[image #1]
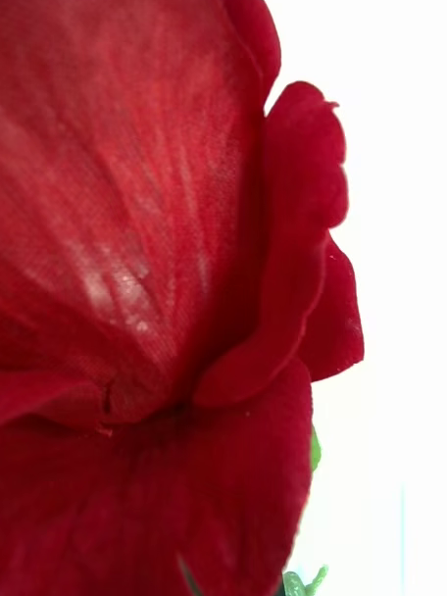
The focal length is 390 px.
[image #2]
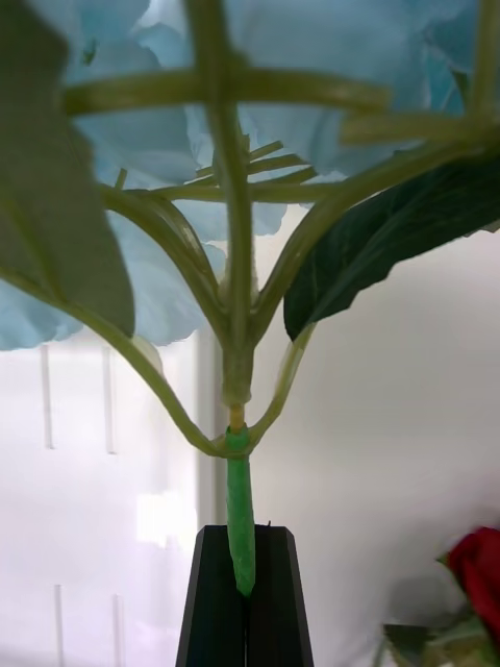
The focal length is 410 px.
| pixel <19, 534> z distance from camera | 30 centimetres. |
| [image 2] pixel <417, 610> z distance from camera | 26 centimetres. |
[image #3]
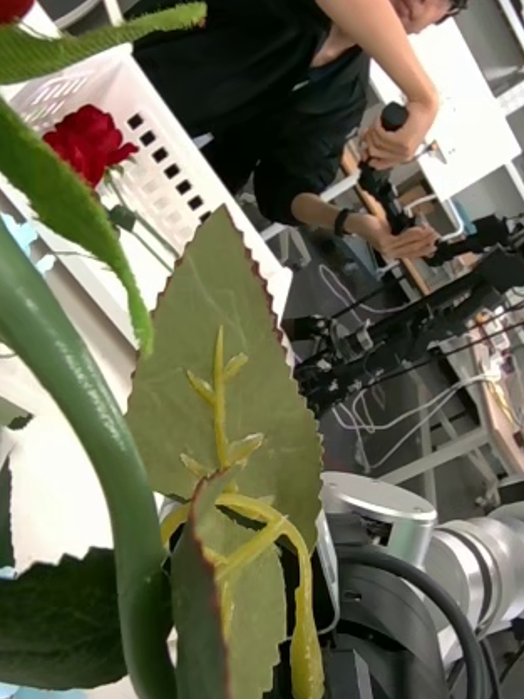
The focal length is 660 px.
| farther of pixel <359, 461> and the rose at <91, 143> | Pixel <359, 461>. |
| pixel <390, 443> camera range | 365 centimetres. |
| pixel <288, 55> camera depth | 118 centimetres. |
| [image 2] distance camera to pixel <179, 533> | 28 centimetres. |
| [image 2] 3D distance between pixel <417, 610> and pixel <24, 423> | 29 centimetres. |
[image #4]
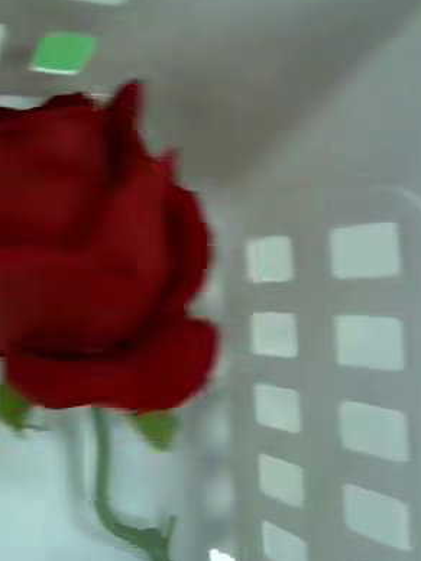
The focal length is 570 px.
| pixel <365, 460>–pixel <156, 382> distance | 7 centimetres. |
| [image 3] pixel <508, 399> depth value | 308 centimetres. |
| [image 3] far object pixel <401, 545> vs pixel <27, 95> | Pixel <27, 95>. |
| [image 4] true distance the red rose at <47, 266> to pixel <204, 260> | 4 centimetres. |
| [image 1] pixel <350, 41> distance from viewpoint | 26 centimetres. |
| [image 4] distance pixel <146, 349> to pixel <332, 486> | 8 centimetres. |
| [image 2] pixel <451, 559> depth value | 25 centimetres. |
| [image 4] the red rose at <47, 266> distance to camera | 11 centimetres. |
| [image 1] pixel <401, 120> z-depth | 28 centimetres. |
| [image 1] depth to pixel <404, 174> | 29 centimetres. |
